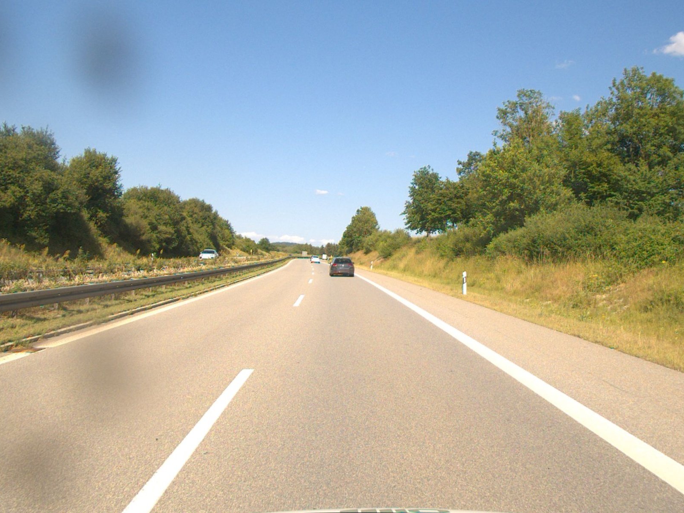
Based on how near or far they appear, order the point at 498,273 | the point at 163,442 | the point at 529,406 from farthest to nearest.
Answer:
the point at 498,273 → the point at 529,406 → the point at 163,442

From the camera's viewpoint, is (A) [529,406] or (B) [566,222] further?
(B) [566,222]

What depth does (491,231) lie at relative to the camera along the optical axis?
46803 mm

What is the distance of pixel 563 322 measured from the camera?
15.6 meters

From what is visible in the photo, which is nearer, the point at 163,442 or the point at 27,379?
the point at 163,442

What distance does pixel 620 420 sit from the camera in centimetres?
638

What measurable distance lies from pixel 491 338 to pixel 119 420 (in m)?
8.01

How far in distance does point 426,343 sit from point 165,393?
5.56 metres

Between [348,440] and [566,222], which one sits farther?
[566,222]

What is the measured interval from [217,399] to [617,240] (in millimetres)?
24618

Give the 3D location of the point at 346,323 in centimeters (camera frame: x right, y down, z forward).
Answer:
(12, 144, 1547)

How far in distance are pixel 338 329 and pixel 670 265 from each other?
13256 mm

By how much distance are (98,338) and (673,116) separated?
59.1 m

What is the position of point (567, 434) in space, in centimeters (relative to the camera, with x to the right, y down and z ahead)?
(193, 146, 588)

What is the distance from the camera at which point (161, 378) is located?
867 cm

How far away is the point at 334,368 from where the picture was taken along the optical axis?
9373 mm

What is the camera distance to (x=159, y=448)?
5.49 m

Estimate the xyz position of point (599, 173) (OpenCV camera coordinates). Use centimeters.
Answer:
(2216, -681, 5898)

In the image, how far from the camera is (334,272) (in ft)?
164

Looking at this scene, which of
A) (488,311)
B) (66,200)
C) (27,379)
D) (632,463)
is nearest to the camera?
(632,463)

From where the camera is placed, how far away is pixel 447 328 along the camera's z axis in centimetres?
1437

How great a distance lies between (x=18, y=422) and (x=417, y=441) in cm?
373

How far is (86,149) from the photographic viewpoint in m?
77.8
